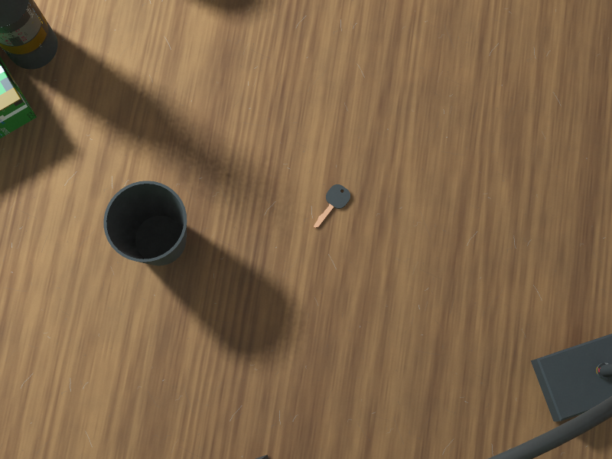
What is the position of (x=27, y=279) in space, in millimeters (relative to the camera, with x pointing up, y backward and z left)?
(-56, -1008, 313)

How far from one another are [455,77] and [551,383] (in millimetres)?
369

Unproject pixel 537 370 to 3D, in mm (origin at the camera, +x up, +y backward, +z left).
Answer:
(-153, -972, -251)

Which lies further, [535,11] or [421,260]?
[535,11]

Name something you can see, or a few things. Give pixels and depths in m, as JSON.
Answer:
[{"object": "key", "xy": [334, 201], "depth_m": 1.024}]

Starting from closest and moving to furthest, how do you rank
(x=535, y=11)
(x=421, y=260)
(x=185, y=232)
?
1. (x=185, y=232)
2. (x=421, y=260)
3. (x=535, y=11)

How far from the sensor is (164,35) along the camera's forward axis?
3.513 ft

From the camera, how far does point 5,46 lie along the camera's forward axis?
100.1 centimetres

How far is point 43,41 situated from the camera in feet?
3.353

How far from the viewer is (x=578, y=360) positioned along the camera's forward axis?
95.8 cm

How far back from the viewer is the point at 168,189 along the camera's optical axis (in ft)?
3.059

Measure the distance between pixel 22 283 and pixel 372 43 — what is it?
1.611 ft

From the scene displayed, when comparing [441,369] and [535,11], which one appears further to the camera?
[535,11]

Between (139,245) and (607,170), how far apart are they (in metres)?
0.543

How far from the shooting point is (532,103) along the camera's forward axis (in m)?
1.052

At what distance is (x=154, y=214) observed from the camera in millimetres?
1015

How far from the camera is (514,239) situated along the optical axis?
1018mm

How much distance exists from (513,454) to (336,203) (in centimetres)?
42.1
